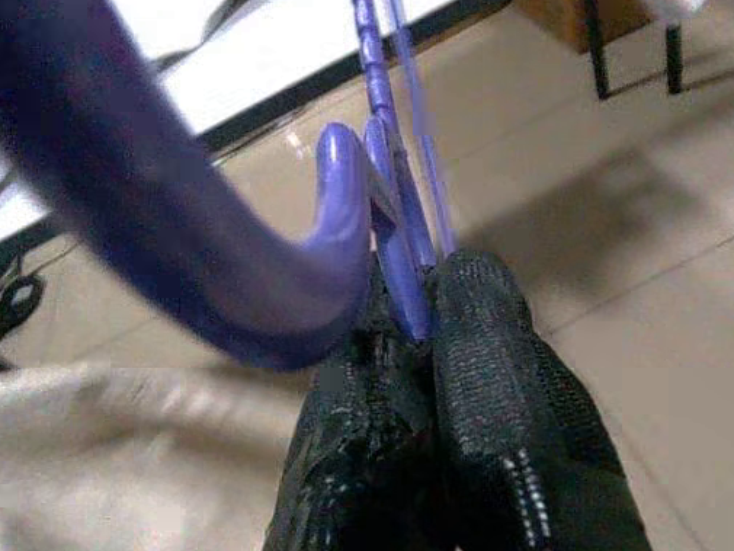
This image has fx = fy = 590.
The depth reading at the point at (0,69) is 3.3 centimeters.
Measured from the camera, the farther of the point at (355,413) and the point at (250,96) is the point at (250,96).
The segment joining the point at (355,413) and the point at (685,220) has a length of 103.7 centimeters.
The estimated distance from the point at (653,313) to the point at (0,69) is 94.8 centimeters.
